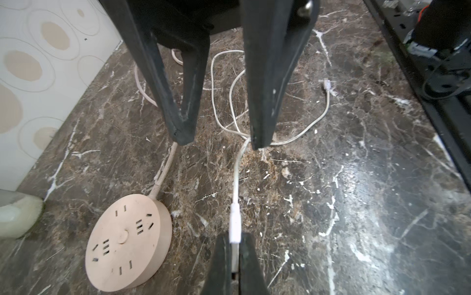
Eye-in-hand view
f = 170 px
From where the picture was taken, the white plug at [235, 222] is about 91 mm away.
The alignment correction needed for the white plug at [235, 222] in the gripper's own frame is 1 mm right and 12 mm up.
